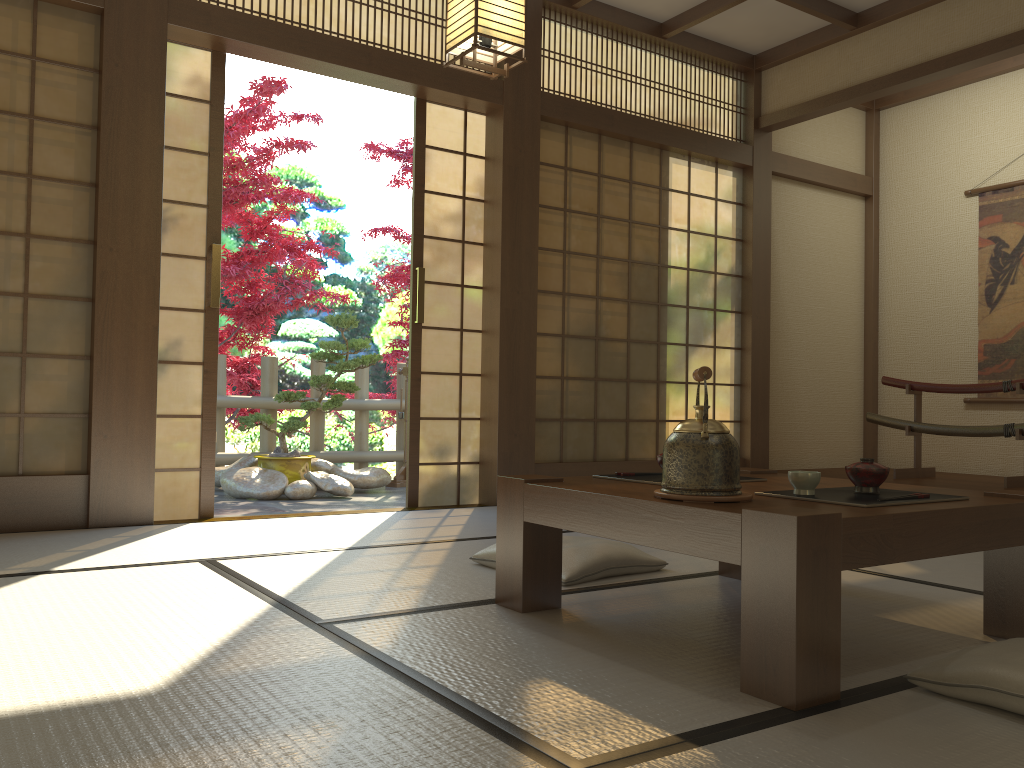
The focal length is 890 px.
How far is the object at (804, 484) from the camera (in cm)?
207.6
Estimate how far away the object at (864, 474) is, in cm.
212.8
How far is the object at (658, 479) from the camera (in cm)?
254.7
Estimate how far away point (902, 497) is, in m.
2.00
